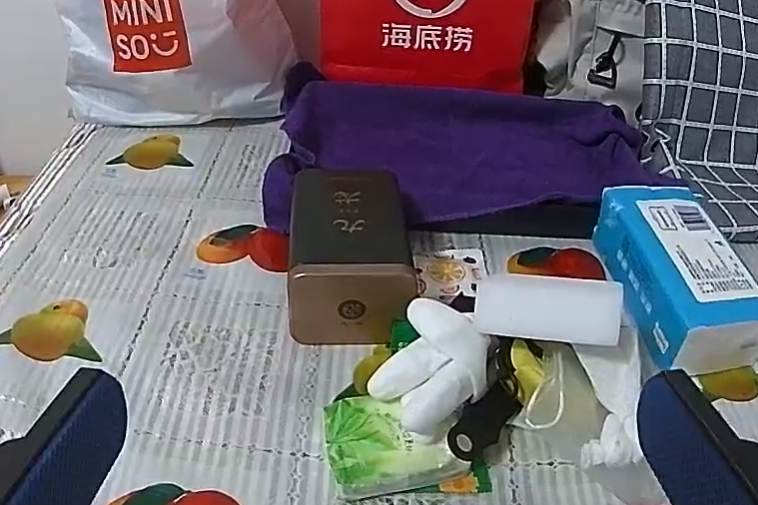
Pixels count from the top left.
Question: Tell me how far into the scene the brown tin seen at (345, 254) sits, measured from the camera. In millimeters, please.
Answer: 385 mm.

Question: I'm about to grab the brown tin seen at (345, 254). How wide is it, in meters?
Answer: 0.078 m.

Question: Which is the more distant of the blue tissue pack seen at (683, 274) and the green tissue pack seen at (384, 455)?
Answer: The blue tissue pack.

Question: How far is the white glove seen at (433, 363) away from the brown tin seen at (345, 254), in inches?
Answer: 3.7 in.

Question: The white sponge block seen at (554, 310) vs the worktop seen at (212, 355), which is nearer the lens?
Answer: The white sponge block.

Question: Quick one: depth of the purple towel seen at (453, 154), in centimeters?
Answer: 61.2 cm.

